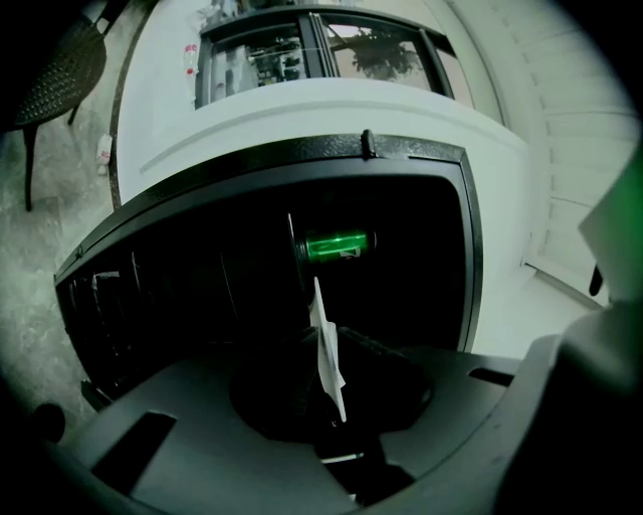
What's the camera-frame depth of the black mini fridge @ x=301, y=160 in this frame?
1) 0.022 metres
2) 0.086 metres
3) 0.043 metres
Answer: 2
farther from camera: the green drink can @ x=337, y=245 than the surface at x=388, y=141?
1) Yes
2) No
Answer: 1
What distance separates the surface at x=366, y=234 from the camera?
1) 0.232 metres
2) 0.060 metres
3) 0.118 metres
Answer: 1
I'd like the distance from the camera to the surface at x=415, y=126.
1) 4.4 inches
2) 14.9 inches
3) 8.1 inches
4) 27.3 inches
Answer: 2
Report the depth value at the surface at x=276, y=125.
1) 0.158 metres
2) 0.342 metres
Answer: 2
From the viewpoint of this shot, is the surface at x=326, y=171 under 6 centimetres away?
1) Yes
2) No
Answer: 2
